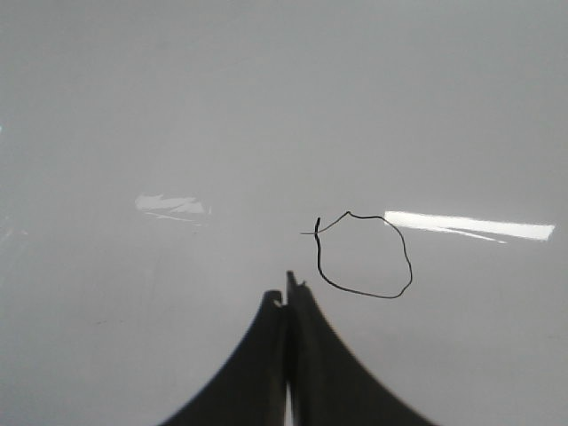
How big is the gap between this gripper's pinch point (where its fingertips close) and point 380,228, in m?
0.293

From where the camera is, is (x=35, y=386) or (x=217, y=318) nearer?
(x=217, y=318)

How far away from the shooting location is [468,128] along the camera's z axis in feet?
1.270

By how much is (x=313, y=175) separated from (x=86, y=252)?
0.877 ft

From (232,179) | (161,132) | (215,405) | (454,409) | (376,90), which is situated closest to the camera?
(215,405)

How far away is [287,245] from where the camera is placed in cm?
42.0

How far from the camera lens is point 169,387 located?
1.436 feet

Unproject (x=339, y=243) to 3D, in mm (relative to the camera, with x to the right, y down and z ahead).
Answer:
(54, 38, 405)

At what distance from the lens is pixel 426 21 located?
0.411m

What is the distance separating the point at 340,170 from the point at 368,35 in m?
0.136

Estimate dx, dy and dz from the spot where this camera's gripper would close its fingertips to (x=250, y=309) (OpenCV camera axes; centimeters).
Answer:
(-3.2, 7.1, 30.5)

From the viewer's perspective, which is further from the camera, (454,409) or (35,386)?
(35,386)

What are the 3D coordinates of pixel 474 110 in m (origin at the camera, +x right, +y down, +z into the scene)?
(0.170, -0.081, 0.388)

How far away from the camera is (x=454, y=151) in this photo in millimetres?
387

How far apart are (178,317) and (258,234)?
11.8 cm

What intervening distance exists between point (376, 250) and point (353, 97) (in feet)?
0.486

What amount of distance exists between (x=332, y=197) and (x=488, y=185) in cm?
13.4

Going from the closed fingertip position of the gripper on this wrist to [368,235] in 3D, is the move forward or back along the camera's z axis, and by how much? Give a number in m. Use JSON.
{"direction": "forward", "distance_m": 0.282}

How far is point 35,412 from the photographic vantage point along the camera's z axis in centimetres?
48.1

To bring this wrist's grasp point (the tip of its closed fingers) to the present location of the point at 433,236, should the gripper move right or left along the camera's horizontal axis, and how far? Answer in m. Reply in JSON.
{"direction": "right", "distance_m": 0.130}

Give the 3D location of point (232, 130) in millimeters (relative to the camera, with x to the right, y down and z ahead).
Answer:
(-51, -75, 454)

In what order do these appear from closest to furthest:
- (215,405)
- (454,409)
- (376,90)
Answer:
1. (215,405)
2. (454,409)
3. (376,90)

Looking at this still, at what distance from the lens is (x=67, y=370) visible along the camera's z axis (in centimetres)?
47.5

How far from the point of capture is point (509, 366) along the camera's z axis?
352 mm

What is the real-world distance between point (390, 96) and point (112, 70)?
317 mm

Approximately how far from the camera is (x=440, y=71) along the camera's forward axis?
1.316ft

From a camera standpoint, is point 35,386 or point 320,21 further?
point 35,386
